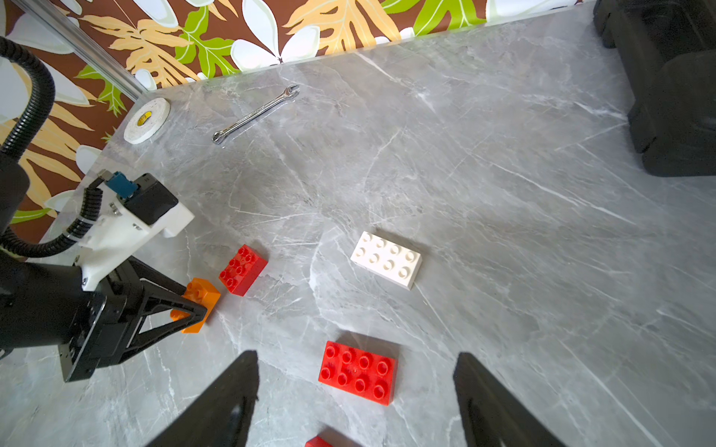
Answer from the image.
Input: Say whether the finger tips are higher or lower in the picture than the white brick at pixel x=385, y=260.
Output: lower
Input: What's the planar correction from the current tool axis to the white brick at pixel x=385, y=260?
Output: 27 millimetres to the right, 53 millimetres down
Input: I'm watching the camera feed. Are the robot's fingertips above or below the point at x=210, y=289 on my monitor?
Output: below
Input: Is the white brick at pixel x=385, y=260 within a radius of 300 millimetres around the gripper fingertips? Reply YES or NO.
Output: YES
